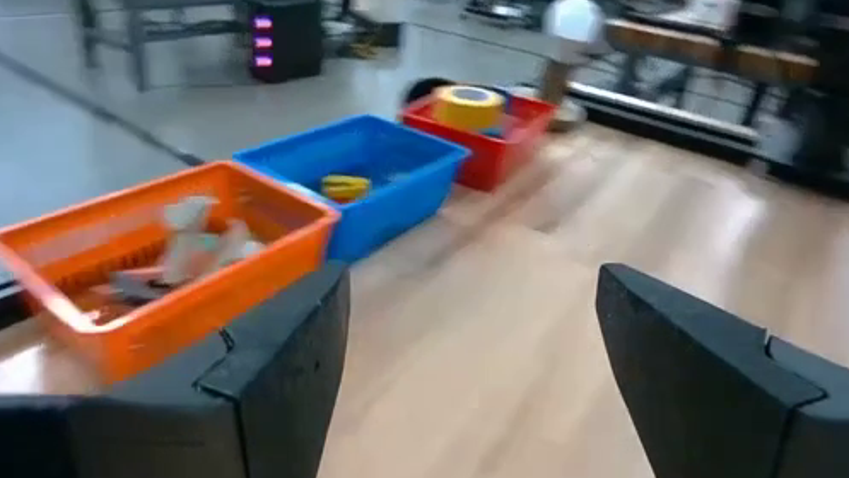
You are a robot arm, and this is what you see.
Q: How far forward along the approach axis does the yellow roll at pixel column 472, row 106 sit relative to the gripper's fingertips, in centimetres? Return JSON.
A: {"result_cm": 41.0}
